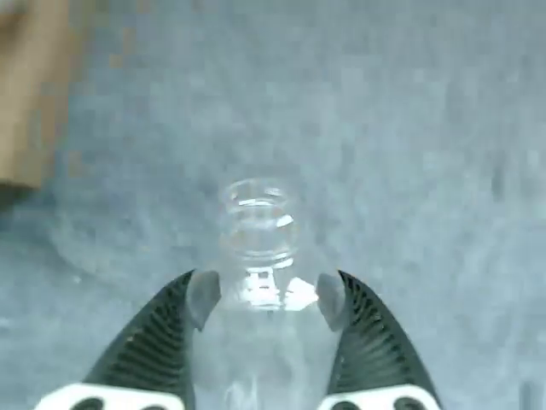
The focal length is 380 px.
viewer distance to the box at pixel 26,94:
17 cm
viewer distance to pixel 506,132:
21 cm
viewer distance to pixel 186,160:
18 cm
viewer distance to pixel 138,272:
17 cm
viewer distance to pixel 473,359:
19 cm
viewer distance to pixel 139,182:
17 cm
